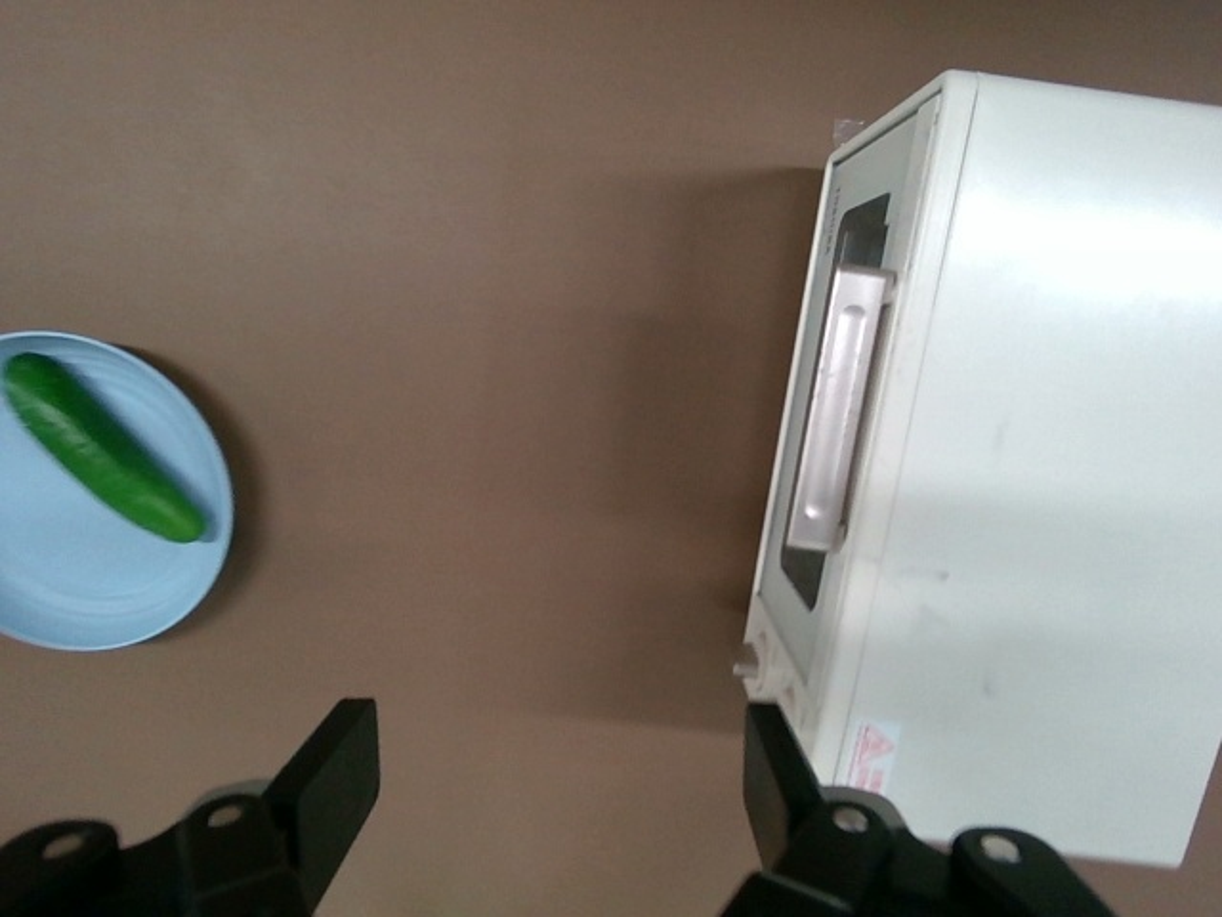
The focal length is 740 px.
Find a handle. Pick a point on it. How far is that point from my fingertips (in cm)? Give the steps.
Where the fingertips would meet: at (573, 712), depth: about 15.5 cm
Handle: at (860, 295), depth: about 33.1 cm
Forward = object depth - fingertip depth = 33.1 - 15.5 = 17.6 cm
Right of the fingertips: about 11.8 cm
Down from the fingertips: about -12.7 cm
Distance = sqrt(forward^2 + right^2 + down^2) = sqrt(17.6^2 + 11.8^2 + (-12.7)^2) = 24.7 cm
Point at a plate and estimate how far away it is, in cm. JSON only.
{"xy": [90, 581], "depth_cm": 53.6}
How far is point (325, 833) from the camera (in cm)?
11.7
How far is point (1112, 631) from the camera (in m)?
0.348
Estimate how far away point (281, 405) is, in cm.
52.2
